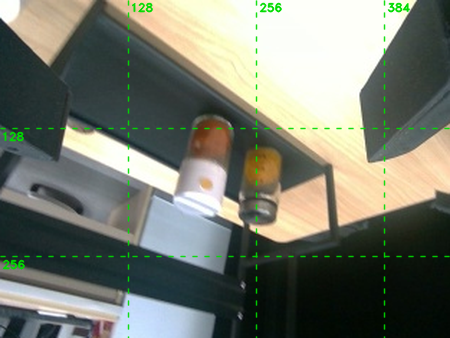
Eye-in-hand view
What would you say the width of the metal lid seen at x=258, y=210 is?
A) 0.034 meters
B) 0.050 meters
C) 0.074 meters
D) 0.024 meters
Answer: B
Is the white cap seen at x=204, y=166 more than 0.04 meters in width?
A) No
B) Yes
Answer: B
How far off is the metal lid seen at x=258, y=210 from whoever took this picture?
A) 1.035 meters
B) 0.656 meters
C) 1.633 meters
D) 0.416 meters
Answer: D
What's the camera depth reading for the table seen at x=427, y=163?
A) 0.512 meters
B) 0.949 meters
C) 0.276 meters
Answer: A
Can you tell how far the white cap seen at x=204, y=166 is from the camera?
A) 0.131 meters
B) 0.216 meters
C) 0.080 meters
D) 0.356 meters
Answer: D
